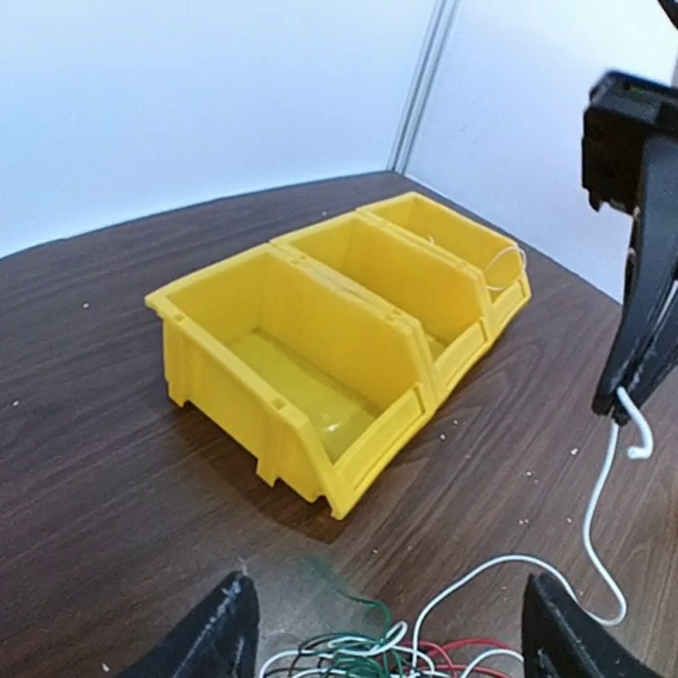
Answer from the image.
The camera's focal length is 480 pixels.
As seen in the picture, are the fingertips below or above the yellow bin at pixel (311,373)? The fingertips appear below the yellow bin at pixel (311,373) in the picture.
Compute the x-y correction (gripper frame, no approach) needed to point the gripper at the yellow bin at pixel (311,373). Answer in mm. It's 63 mm to the left and 83 mm down.
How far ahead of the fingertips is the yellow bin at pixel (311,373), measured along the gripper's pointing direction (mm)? 272 mm along the approach axis.
